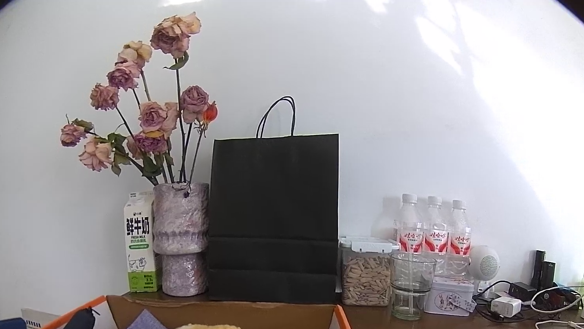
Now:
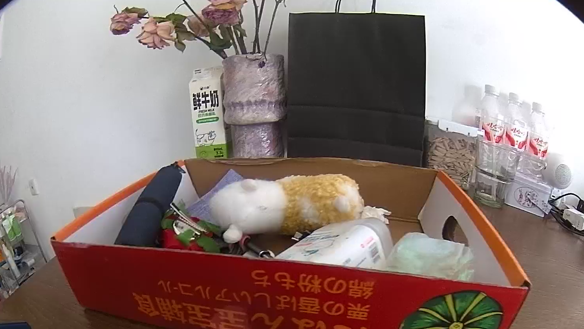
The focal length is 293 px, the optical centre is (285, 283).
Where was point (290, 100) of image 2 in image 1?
[211, 232]
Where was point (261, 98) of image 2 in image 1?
[185, 229]
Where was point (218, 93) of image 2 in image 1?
[149, 220]
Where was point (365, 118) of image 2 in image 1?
[280, 248]
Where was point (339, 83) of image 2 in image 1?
[256, 213]
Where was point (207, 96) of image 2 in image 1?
[139, 222]
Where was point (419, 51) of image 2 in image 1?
[332, 173]
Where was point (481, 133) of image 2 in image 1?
[397, 247]
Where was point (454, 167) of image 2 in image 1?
[370, 285]
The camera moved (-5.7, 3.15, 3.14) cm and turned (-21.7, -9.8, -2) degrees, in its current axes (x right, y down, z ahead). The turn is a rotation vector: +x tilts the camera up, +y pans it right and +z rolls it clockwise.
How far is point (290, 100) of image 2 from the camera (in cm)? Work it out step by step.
Match in image 1: (211, 232)
Lens distortion: too large to triangulate
Depth ~ 47.3 cm
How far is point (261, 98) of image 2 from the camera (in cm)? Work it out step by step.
Match in image 1: (185, 229)
Lens distortion: too large to triangulate
Depth ~ 47.9 cm
